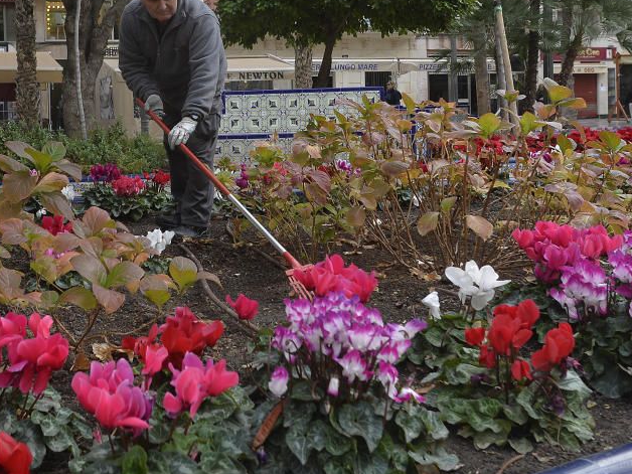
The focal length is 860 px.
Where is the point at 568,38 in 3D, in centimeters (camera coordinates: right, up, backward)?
(672, 528, -2274)

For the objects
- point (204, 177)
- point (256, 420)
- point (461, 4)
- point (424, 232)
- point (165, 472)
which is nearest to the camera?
point (165, 472)

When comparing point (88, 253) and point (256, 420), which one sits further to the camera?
point (88, 253)

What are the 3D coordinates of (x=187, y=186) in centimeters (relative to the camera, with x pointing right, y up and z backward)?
(-77, 30, -519)

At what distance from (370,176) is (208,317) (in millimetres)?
948

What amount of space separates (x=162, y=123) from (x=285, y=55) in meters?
27.9

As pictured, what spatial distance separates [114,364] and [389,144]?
293 cm

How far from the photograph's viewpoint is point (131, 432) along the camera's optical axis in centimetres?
165

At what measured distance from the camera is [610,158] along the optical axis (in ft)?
13.8

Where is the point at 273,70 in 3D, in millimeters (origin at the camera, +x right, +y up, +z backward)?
(-1120, 4355, -22541)

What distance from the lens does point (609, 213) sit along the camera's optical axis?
354 cm

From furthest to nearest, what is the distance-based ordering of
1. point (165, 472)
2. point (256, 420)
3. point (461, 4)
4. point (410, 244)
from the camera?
point (461, 4), point (410, 244), point (256, 420), point (165, 472)

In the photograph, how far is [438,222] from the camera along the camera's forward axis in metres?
3.88

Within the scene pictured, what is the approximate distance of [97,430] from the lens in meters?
1.81

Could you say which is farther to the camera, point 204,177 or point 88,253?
point 204,177

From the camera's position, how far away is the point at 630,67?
40.6 m

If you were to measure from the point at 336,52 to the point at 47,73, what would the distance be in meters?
13.6

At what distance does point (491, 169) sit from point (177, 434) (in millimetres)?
2893

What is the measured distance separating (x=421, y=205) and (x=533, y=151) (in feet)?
3.22

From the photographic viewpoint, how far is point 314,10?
11.4m

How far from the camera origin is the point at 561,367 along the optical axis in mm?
2155

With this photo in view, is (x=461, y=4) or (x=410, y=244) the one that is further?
(x=461, y=4)

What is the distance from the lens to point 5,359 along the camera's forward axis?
213cm
